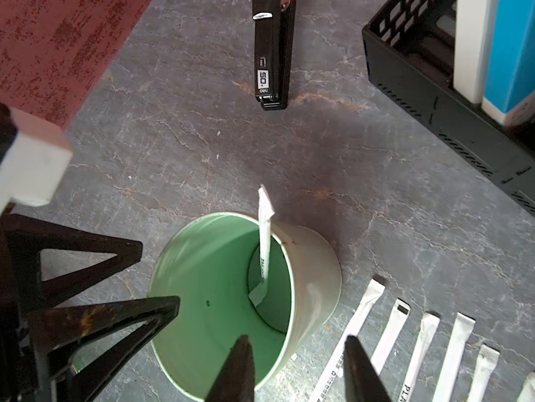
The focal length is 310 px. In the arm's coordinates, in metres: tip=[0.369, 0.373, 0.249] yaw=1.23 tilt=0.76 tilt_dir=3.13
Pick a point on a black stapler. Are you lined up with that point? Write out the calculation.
Black stapler: pixel (272, 42)
Where the gripper would land, going straight down: (368, 294)
Error right in the image ≈ -0.090 m
Error up in the image ≈ 0.253 m
Image right, in the arm's axes = (cos(yaw), sin(yaw)) = (cos(1.23), sin(1.23)) = (0.334, 0.942)
Image up, in the arm's axes = (-sin(yaw), cos(yaw)) = (-0.942, 0.334)
Move = error right × image right + error up × image up = -0.090 × (0.334, 0.942) + 0.253 × (-0.942, 0.334) = (-0.268, 0.000) m
New position = tip + move = (0.369, 0.373) + (-0.268, 0.000) = (0.101, 0.373) m
Length of the move = √((-0.268)² + 0.000²) = 0.268 m
Lined up (within 0.02 m)? 0.268 ≥ 0.02, so no
